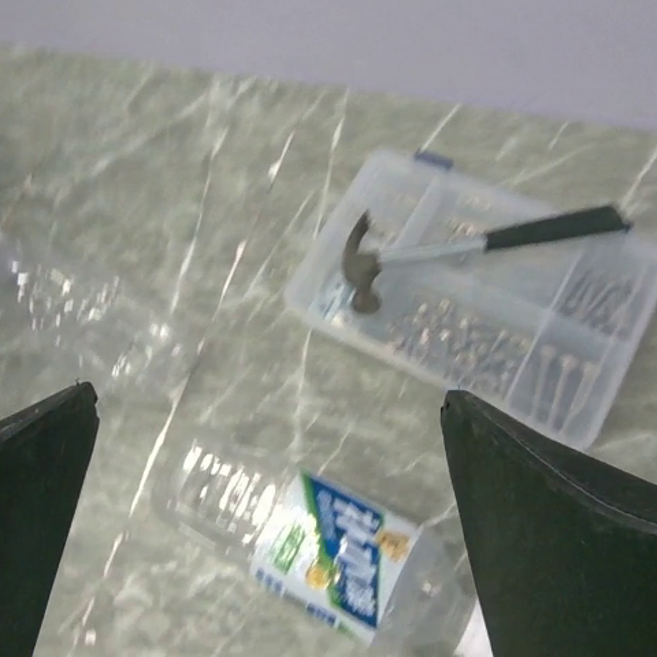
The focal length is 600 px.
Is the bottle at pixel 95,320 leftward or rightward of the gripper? left
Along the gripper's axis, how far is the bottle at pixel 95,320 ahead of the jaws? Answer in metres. 0.217 m
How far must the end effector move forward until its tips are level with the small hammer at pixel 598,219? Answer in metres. 0.194 m
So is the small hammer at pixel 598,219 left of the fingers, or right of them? right
